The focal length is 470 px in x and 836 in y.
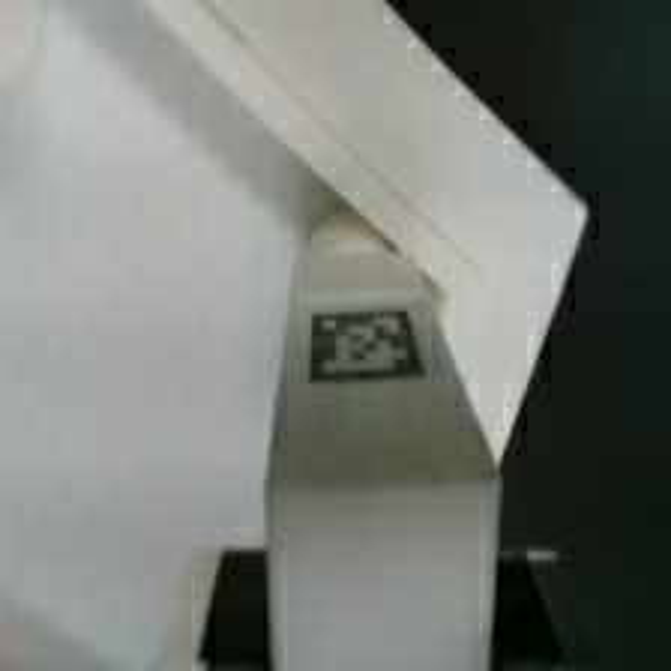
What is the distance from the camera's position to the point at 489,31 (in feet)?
0.465

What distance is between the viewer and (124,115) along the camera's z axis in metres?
0.141

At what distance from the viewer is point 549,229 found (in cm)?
12.3

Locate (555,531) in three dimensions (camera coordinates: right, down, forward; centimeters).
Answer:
(7.7, 4.1, 17.0)

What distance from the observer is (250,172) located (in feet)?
0.474

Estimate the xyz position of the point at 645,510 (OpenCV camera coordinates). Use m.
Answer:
(0.109, 0.036, 0.169)

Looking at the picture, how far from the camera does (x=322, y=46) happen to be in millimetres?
114

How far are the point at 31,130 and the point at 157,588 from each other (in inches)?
3.65

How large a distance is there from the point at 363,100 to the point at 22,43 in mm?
99

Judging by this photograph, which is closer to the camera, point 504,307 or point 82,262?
point 504,307

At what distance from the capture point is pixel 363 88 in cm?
11.6

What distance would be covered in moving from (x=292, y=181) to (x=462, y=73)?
55 millimetres

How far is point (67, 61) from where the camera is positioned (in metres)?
0.138

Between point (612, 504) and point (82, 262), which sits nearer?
point (82, 262)

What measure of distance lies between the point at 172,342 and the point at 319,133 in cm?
6.7

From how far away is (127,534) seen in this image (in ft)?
0.536

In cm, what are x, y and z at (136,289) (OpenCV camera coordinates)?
(-6.4, -0.7, 14.9)

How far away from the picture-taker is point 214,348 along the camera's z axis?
0.153 meters

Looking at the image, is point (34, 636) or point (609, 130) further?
point (34, 636)

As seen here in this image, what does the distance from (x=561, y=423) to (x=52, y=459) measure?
0.565ft

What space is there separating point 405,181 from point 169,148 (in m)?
0.072

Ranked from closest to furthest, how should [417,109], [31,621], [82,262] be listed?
[417,109]
[82,262]
[31,621]

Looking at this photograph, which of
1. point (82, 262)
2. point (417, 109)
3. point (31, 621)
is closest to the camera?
point (417, 109)
